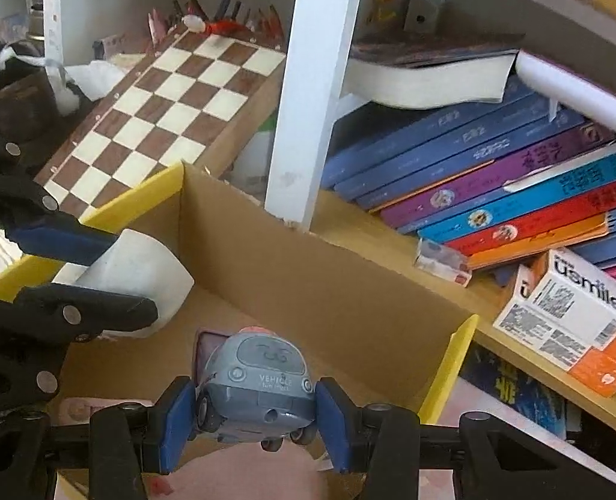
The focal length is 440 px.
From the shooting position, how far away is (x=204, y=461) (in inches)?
8.72

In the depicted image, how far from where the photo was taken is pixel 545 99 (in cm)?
31.0

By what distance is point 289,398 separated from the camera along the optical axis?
0.14 metres

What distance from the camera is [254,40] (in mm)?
406

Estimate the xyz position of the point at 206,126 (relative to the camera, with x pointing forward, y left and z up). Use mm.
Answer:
(364, 84, 106)

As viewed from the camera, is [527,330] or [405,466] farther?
[527,330]

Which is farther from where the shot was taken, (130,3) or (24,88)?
(130,3)

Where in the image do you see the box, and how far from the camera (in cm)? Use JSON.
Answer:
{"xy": [327, 290], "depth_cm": 30.8}

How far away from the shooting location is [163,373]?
31.2 cm

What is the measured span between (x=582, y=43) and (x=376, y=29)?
0.24 m

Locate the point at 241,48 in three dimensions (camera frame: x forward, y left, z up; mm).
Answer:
(402, 60, 196)

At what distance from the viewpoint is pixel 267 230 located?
30.8 cm

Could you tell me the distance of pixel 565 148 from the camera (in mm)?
316

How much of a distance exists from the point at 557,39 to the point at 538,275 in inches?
11.40

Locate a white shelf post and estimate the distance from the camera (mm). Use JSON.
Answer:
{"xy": [315, 62], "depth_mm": 295}

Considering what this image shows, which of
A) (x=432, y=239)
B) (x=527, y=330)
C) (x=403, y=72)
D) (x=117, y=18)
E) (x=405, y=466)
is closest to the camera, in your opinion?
(x=405, y=466)

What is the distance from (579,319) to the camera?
0.32 m

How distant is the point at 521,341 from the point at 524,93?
20.6 cm

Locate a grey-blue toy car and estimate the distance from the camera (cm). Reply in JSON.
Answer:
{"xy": [255, 386], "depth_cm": 13.9}

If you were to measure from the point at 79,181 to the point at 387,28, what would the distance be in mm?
353

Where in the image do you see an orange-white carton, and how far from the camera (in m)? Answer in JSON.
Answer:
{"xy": [580, 320], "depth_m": 0.315}
